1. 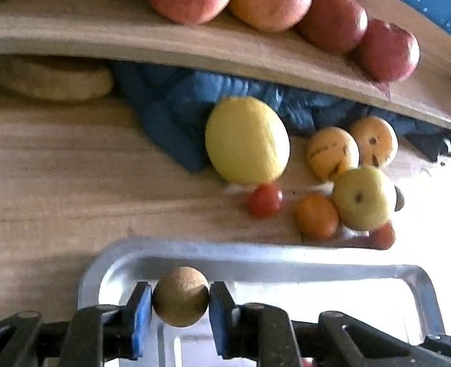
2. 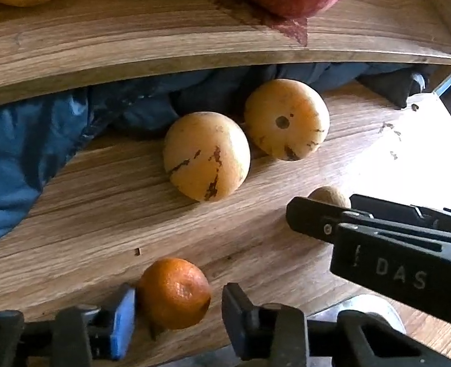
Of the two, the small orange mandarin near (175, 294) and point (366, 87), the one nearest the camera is the small orange mandarin near (175, 294).
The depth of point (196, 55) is 6.1 inches.
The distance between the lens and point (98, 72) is 5.4 inches.
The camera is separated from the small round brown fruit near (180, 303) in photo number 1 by 5.3 inches.
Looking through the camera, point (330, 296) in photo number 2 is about 8.0 inches away.
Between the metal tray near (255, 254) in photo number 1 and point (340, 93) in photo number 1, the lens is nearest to the metal tray near (255, 254) in photo number 1.
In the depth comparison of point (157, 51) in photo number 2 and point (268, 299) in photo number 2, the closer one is point (157, 51) in photo number 2.
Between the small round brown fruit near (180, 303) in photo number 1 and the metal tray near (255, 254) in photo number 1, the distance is 3.5 inches.
